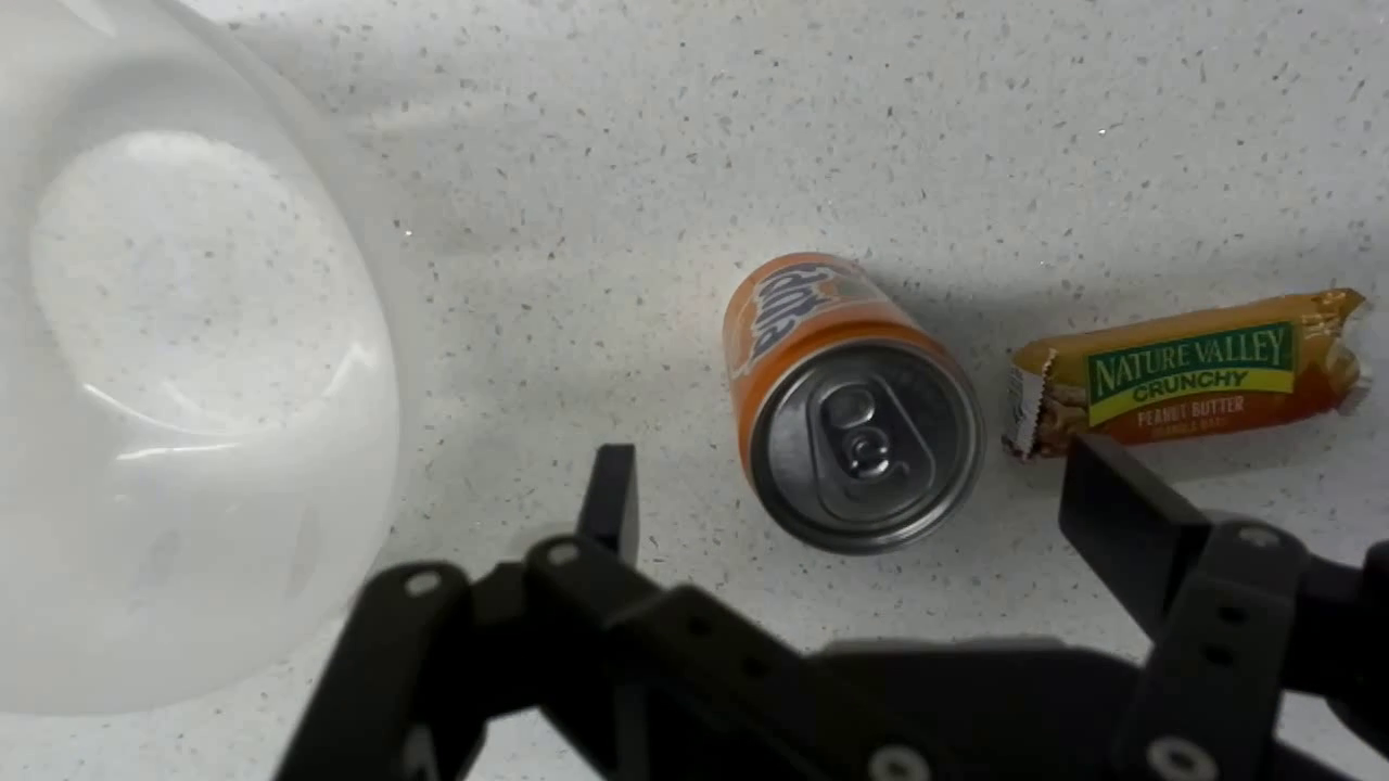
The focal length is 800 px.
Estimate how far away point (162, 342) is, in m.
0.28
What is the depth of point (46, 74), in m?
0.24
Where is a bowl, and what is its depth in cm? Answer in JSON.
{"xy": [205, 543], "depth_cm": 26.4}
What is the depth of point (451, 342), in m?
0.28
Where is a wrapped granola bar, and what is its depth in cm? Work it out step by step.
Location: (1188, 374)
Opposite edges: (1175, 314), (1196, 437)
Size in the image = sqrt((1196 - 1175)^2 + (437 - 314)^2) = 125 px
Real size ≈ 4.3 cm
Depth = focal length * real size / size in the image = 800 * 4.3 / 125 = 27.5 cm
